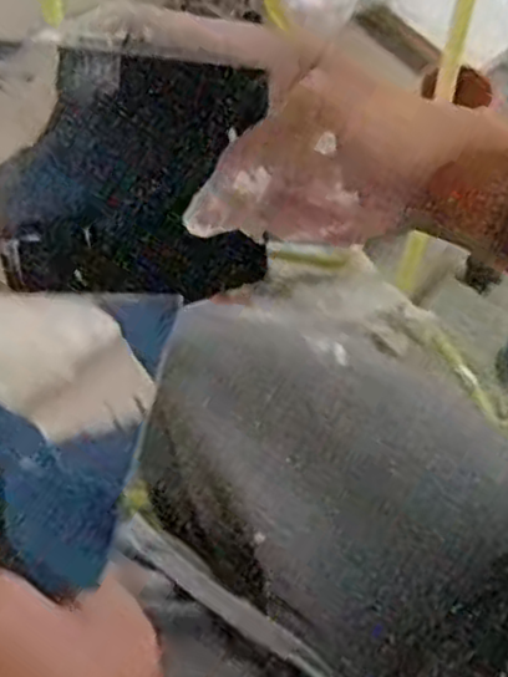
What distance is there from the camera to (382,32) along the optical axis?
0.993 m

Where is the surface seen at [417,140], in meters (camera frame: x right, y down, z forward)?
(0.057, -0.069, 0.307)

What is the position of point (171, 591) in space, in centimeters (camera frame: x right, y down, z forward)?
(-4.3, 12.9, 46.1)

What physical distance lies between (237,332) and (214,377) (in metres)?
0.035

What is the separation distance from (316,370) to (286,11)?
524 mm

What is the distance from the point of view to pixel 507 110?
97.9 centimetres

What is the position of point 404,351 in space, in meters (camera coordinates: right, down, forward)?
(0.111, 0.009, 0.669)

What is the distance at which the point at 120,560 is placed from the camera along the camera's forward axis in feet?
1.557

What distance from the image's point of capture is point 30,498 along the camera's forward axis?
29.2 cm

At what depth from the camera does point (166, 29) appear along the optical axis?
0.889ft

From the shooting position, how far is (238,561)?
471mm

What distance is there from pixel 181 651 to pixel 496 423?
409 mm

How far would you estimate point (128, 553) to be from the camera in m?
0.477

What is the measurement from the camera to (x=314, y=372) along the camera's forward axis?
0.559 meters

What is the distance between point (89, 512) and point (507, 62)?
85.4 centimetres

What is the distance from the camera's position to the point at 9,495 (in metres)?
0.291
